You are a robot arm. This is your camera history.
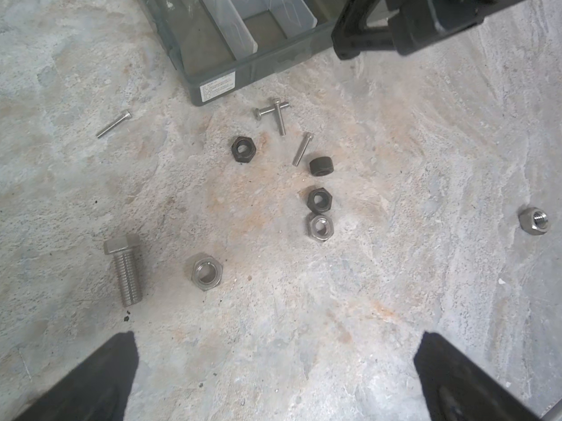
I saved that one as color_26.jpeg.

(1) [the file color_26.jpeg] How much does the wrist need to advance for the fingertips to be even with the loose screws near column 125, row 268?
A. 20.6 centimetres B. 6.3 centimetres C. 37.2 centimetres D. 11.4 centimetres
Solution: D
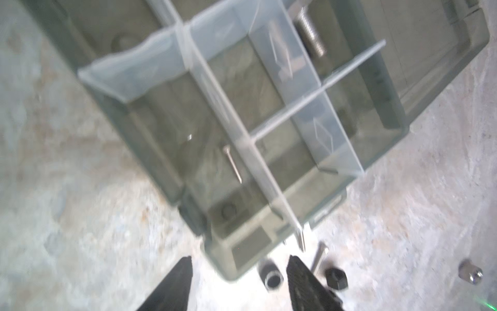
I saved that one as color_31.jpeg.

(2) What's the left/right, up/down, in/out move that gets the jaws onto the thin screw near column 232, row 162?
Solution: left: 0.6 centimetres; up: 1.6 centimetres; forward: 8.3 centimetres
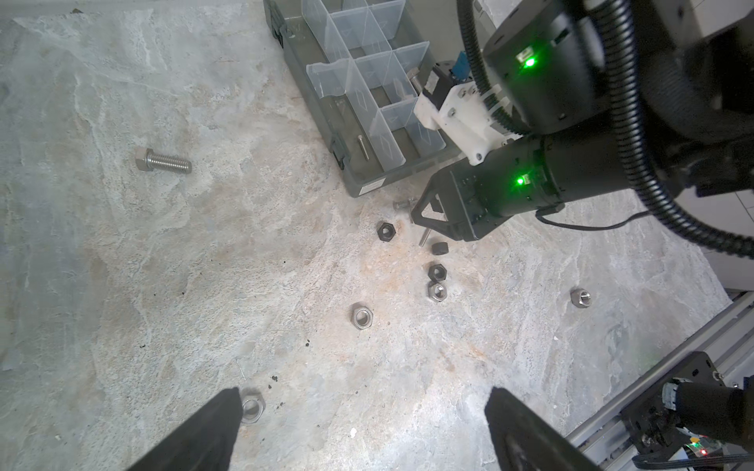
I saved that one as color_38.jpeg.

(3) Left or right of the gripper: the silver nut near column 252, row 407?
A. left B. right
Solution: A
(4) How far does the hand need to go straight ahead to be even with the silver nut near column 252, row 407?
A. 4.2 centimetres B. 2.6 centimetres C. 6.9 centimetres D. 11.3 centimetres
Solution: D
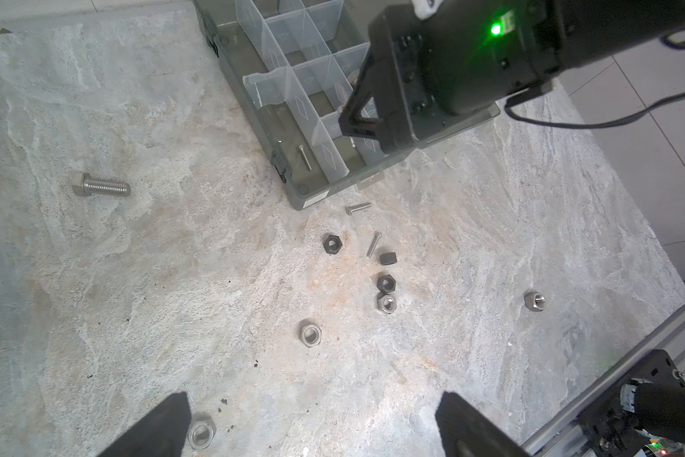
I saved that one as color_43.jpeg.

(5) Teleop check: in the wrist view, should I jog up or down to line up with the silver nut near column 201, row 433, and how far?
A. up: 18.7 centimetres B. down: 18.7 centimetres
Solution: B
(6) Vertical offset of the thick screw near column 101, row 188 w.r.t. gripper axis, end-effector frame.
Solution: up: 1.5 centimetres
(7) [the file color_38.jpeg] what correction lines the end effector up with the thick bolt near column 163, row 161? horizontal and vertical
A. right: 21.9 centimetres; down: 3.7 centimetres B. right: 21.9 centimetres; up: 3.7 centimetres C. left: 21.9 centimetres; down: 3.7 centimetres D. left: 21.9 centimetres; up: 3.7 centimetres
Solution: D
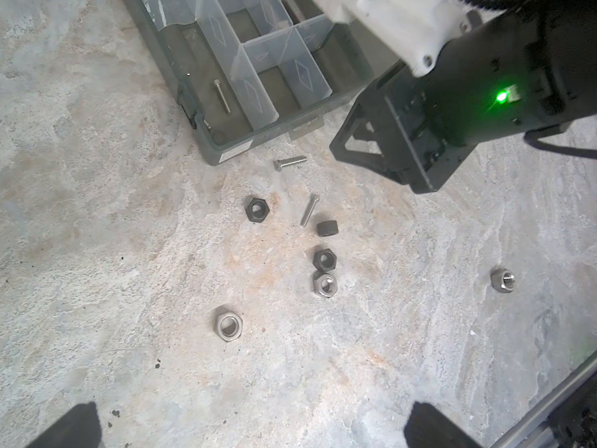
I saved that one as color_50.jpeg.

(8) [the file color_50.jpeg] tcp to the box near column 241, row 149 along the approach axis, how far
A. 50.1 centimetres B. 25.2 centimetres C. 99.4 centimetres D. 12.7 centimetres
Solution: B
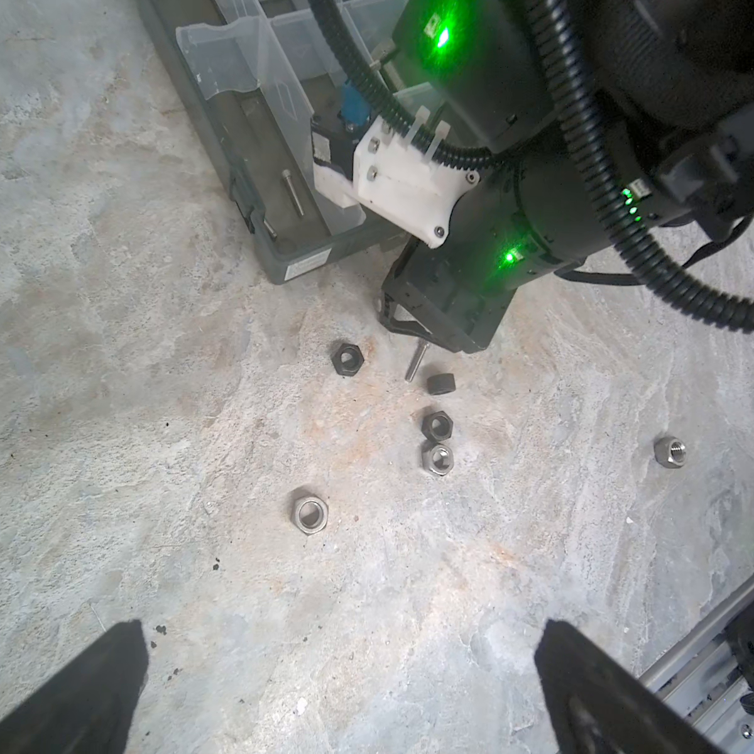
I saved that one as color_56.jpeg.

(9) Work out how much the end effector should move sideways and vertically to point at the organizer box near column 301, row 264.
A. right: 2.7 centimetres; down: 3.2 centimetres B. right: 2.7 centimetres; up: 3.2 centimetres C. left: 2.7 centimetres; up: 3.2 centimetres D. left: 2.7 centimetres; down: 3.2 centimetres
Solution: C
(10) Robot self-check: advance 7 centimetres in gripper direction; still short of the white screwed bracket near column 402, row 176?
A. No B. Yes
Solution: B
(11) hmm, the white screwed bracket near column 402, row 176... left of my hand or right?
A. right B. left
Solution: A
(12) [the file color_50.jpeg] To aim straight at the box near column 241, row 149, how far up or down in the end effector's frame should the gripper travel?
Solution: up: 0.8 centimetres
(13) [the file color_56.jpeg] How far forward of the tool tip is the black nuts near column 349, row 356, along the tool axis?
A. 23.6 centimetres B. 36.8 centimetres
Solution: A
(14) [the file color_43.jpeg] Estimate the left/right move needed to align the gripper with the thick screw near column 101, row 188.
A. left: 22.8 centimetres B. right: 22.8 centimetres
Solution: A
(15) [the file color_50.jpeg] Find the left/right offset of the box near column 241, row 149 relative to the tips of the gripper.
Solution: left: 1.0 centimetres
